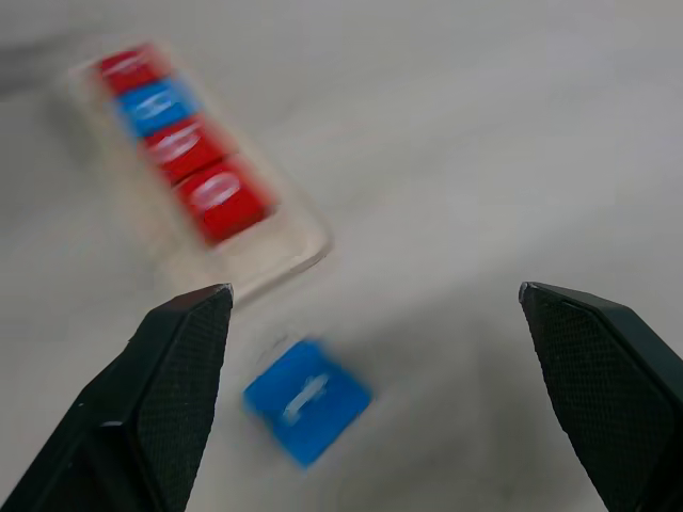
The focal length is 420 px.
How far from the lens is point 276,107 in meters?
0.219

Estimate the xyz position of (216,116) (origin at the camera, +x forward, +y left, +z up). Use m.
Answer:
(0.213, 0.059, 0.069)

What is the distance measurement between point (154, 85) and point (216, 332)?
0.534 feet

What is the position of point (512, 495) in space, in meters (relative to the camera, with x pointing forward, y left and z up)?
(0.110, -0.047, -0.063)

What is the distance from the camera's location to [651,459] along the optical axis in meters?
0.061

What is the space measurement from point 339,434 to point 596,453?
0.077 meters

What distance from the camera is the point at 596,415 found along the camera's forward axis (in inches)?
2.90

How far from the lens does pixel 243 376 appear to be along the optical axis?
0.145 meters

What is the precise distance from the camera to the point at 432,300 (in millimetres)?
160

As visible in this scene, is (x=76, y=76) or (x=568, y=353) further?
(x=76, y=76)

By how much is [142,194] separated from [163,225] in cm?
2.1

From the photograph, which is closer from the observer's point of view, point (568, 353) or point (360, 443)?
point (568, 353)

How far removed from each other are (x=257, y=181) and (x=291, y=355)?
80 mm

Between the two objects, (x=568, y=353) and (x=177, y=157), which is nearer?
(x=568, y=353)

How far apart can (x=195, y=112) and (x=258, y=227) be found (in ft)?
0.225

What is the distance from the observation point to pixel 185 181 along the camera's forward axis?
0.585 feet

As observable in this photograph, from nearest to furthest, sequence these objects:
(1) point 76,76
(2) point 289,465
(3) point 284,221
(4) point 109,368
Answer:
1. (4) point 109,368
2. (2) point 289,465
3. (3) point 284,221
4. (1) point 76,76

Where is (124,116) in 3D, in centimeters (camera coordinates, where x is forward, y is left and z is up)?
(19.7, 9.8, 6.4)

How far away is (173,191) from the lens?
0.179 metres

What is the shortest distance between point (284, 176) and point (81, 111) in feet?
0.381

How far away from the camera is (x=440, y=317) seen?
0.155 metres

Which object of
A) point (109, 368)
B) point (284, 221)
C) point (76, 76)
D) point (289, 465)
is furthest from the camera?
point (76, 76)

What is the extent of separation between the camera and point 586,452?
77 mm
